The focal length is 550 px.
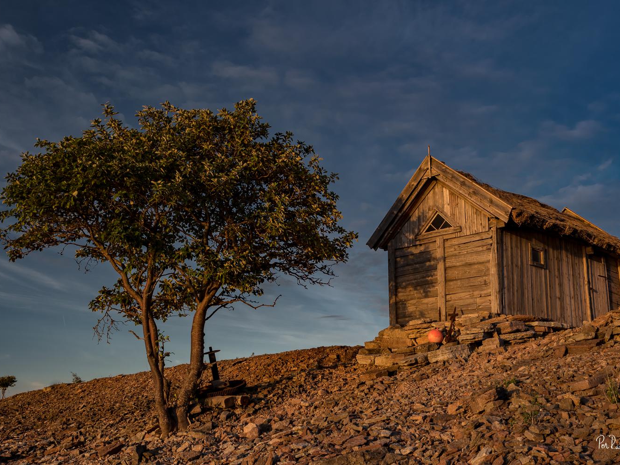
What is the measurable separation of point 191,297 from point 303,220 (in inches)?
161

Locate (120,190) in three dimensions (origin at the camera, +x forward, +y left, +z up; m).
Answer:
(14.47, 4.92, 1.09)

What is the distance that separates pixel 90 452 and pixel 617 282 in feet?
73.6

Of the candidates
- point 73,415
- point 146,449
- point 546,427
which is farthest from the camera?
point 73,415

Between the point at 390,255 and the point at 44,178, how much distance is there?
1286 centimetres

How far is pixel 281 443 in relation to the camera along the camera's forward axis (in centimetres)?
1144

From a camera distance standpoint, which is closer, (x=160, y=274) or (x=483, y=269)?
(x=160, y=274)

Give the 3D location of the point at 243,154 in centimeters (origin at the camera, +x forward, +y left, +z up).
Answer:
(1607, 191, 227)

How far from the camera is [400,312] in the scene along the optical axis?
70.4 feet

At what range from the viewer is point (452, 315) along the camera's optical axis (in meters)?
18.6

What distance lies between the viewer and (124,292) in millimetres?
16603

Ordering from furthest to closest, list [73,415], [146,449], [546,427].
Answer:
[73,415]
[146,449]
[546,427]

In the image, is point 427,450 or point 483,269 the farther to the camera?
point 483,269

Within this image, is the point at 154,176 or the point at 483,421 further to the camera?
the point at 154,176

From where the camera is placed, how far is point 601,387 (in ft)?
36.1

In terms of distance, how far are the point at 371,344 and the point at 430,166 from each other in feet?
23.4

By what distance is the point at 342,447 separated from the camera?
1049 centimetres

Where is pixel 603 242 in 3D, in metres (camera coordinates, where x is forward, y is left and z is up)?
(22.07, -11.82, -0.38)

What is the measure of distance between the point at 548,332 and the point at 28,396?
858 inches

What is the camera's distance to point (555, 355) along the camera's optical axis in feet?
47.9

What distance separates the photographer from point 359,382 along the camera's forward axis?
16.1 metres

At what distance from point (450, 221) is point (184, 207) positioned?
33.4 feet

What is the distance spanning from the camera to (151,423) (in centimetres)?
1519
